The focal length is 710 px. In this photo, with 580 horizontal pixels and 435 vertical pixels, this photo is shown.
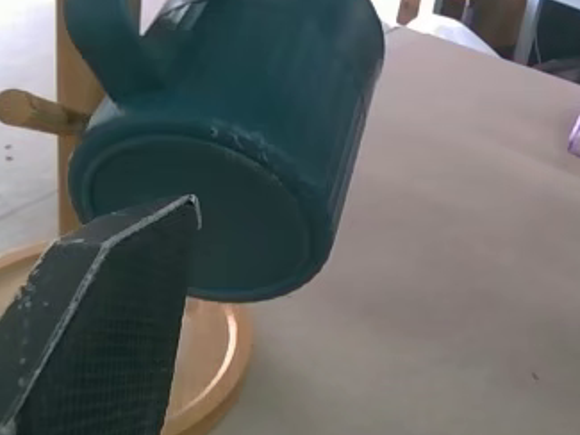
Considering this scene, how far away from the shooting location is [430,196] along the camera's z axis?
1.486 feet

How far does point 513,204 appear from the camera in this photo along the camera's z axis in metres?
0.46

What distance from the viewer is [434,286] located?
0.37 meters

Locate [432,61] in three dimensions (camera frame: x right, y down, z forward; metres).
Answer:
(0.143, -0.157, 0.688)

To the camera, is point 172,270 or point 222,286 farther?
point 222,286

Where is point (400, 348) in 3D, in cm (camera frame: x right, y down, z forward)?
(5.2, 6.1, 32.9)

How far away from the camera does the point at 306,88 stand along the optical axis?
187 millimetres

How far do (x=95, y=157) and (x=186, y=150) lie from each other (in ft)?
0.08

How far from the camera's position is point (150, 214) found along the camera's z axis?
89mm

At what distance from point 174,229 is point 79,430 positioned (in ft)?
0.10

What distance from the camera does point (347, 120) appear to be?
0.20 meters

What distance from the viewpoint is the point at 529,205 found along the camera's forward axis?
46.3cm

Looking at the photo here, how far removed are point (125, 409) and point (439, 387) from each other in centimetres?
25.4

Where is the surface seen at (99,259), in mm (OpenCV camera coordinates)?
(-19, 4, 74)

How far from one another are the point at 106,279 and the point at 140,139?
10.0cm

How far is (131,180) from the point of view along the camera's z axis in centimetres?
17.7

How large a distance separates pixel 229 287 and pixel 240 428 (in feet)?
0.33

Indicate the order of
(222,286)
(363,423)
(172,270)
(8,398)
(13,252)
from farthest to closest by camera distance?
(13,252) > (363,423) > (222,286) > (172,270) > (8,398)

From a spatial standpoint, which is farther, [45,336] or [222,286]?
[222,286]

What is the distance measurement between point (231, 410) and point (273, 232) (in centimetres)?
13.1

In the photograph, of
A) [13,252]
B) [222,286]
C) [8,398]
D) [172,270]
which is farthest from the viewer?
[13,252]

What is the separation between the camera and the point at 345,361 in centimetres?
31.9

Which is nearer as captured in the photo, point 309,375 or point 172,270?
point 172,270
